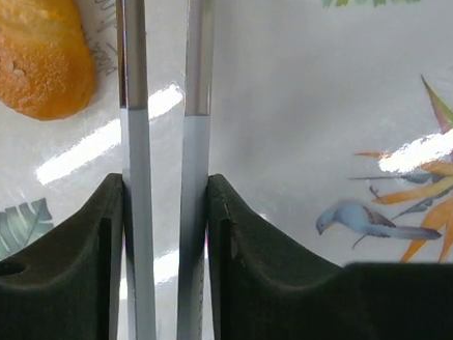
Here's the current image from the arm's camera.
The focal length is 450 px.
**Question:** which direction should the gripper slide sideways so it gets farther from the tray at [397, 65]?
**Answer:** left

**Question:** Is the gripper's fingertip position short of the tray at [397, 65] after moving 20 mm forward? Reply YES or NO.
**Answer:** YES

